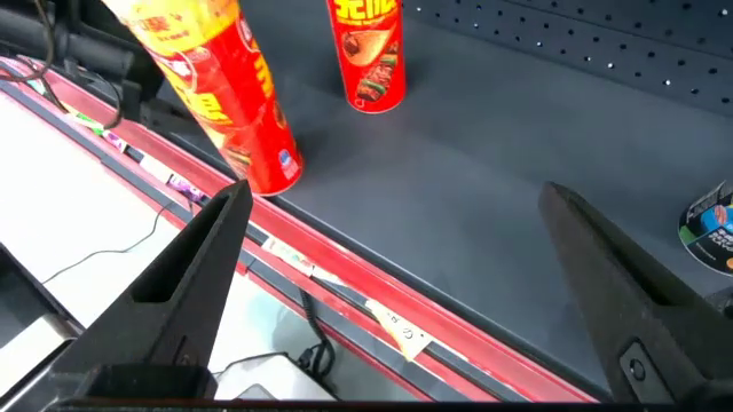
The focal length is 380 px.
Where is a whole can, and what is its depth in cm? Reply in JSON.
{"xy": [364, 18], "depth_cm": 29.7}
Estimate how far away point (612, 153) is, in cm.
33.7
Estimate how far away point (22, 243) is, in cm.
149.5
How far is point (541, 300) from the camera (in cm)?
28.2
